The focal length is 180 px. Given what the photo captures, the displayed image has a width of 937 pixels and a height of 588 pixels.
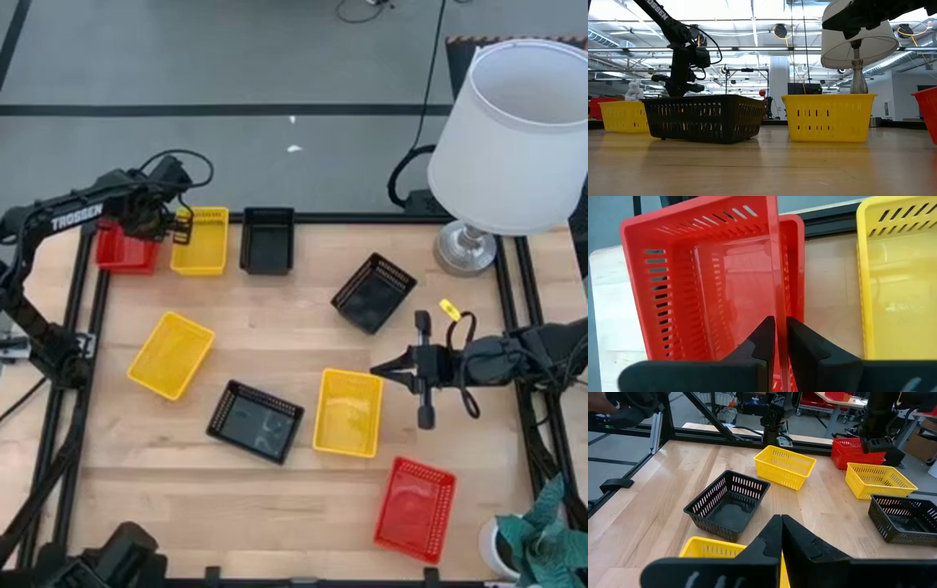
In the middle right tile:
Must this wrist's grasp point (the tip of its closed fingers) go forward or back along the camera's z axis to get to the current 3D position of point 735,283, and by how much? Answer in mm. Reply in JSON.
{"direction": "forward", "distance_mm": 60}

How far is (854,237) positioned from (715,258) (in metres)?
0.13

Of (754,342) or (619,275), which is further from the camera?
(619,275)

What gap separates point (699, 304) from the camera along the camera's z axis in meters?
0.18

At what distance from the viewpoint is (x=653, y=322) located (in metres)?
0.14

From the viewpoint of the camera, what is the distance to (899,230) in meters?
0.14

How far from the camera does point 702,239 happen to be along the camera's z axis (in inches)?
6.27

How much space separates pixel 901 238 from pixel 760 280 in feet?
0.41

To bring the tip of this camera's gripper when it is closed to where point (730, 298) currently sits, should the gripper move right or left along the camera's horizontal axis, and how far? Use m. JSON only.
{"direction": "left", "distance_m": 0.044}

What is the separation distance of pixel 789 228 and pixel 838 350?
3.67 inches

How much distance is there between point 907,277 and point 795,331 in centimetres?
13.1

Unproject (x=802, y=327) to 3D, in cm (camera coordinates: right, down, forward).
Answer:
(1.9, 1.6, 8.6)

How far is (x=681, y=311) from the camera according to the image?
0.542ft

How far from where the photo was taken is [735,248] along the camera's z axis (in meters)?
0.16

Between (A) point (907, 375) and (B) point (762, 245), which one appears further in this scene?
(B) point (762, 245)

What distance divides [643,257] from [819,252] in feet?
0.49

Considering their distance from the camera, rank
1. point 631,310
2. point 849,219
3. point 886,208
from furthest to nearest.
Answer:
point 631,310 → point 849,219 → point 886,208

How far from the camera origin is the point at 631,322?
230 millimetres

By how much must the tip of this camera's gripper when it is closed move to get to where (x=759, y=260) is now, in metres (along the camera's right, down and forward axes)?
(-0.014, -0.051, 0.049)

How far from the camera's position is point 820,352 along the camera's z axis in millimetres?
62

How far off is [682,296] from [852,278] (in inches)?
6.25

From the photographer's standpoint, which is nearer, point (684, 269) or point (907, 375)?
point (907, 375)

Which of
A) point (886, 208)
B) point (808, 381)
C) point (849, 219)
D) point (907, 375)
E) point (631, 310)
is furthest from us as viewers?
point (631, 310)

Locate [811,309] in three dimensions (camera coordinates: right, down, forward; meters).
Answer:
(0.046, 0.013, 0.171)

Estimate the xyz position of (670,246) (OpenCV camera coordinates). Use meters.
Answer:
(-0.082, -0.044, 0.155)

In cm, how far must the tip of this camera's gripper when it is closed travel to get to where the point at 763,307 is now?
5.8

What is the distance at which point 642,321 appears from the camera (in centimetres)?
13.5
